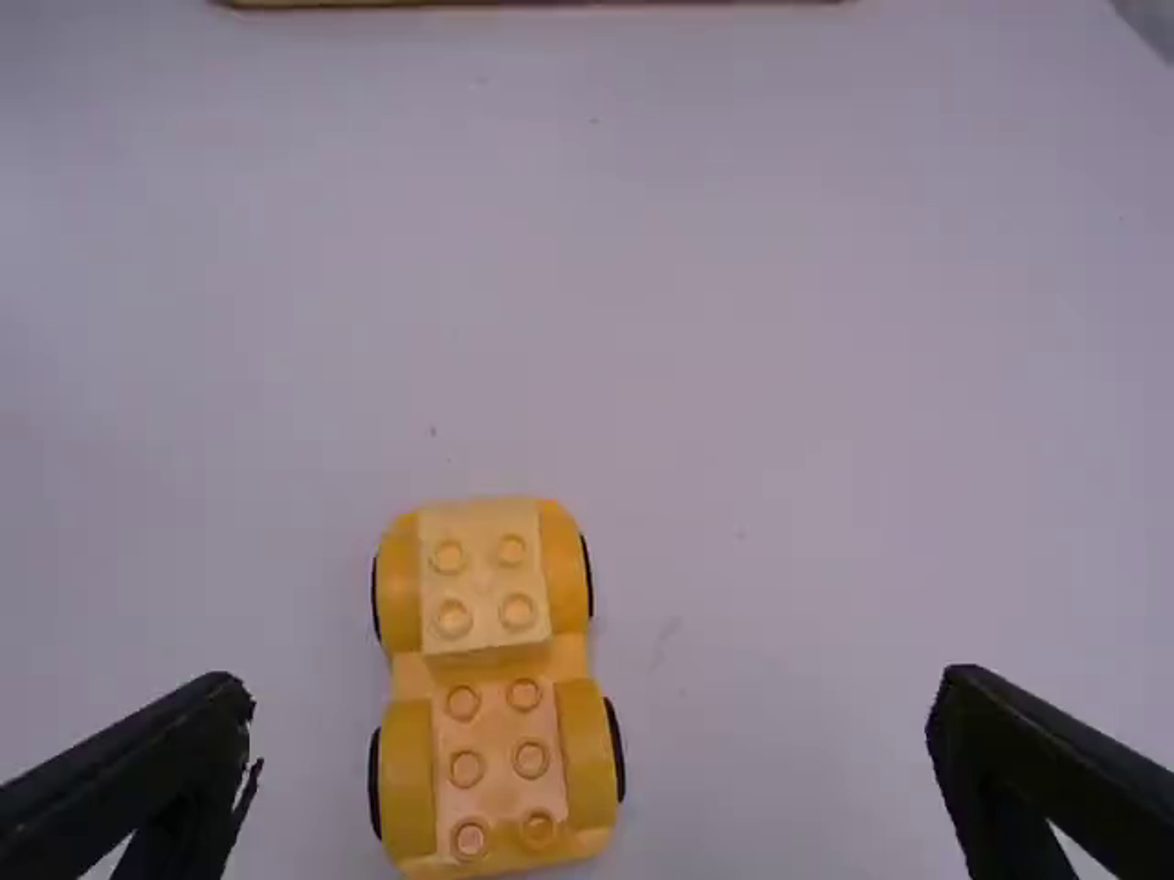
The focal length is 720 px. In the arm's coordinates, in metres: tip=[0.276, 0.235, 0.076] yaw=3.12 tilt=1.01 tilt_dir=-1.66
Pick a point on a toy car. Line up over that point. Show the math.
Toy car: at (496, 769)
Spot straight below the gripper: (557, 793)
Error right in the picture ≈ -0.015 m
Error up in the picture ≈ 0.006 m
Picture right, in the arm's axes = (cos(yaw), sin(yaw)) = (cos(3.12), sin(3.12)) = (-1.000, 0.022)
Picture up, in the arm's axes = (-sin(yaw), cos(yaw)) = (-0.022, -1.000)
Move = error right × picture right + error up × picture up = -0.015 × (-1.000, 0.022) + 0.006 × (-0.022, -1.000) = (0.015, -0.006) m
New position = tip + move = (0.276, 0.235) + (0.015, -0.006) = (0.291, 0.229) m
Length of the move = √(0.015² + (-0.006)²) = 0.016 m
Lined up before moving (within 0.02 m)? 0.016 < 0.02, so yes
